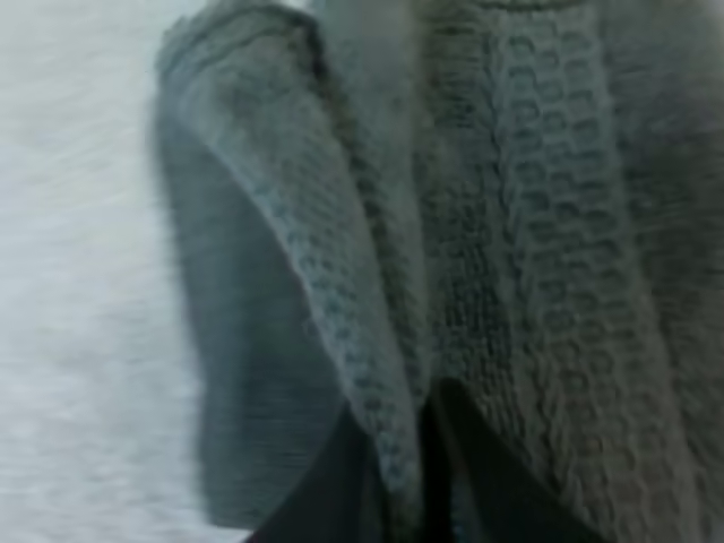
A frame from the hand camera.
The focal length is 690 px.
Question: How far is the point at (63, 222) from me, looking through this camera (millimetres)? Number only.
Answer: 239

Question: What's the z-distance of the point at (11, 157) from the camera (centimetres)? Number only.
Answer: 24.3

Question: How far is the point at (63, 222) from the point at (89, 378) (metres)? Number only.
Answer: 0.055

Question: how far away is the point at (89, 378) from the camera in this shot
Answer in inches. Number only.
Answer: 9.5

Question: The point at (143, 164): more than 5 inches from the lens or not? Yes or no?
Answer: yes

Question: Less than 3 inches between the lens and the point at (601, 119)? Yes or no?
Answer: no

